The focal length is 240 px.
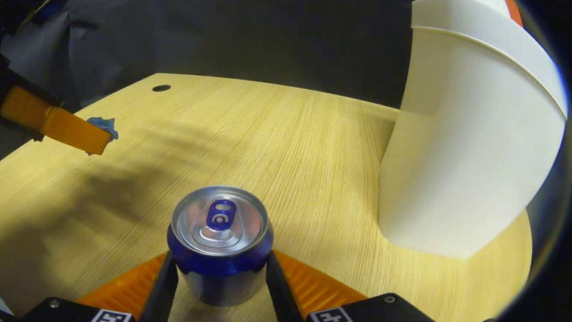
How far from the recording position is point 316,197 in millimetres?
281

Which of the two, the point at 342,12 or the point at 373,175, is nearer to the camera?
the point at 373,175

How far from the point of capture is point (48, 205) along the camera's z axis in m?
0.185

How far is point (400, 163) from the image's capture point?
0.229m

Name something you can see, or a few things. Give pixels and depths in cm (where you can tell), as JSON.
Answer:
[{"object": "pop can", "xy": [221, 242], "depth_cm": 10.9}, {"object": "paper", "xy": [106, 125]}, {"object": "white garbage bin", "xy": [462, 135]}]

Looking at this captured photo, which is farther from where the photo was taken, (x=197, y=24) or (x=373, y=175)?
(x=197, y=24)

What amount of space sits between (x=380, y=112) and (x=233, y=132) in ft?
1.199

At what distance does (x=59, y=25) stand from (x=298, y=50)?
79.4cm

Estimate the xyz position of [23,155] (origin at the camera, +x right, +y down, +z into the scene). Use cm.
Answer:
(-50.4, -1.1, 24.5)

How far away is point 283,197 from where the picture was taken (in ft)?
0.898

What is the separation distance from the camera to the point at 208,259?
0.104m

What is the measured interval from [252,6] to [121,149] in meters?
0.449

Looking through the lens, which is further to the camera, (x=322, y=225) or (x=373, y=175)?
(x=373, y=175)

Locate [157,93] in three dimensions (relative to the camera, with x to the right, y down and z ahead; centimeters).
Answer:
(-31.5, -19.8, 50.8)

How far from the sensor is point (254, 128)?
40.2 centimetres

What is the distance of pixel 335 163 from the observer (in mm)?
344

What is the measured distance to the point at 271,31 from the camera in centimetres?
48.1

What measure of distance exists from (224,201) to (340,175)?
224mm
